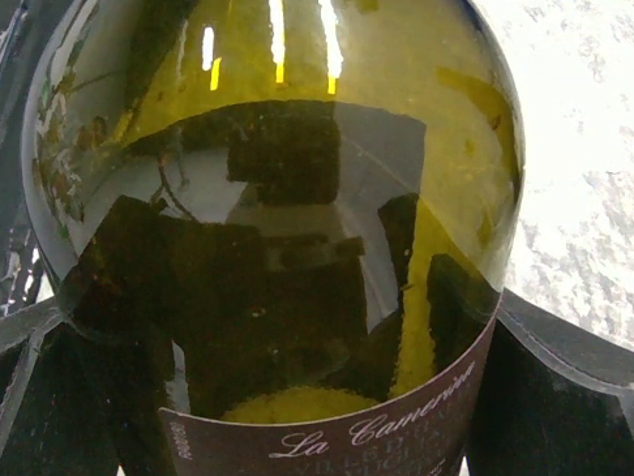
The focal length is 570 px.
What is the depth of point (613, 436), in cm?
6.1
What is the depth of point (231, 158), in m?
0.062
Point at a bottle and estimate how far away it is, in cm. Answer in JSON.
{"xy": [274, 141], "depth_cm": 6.1}
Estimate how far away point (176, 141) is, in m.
0.063
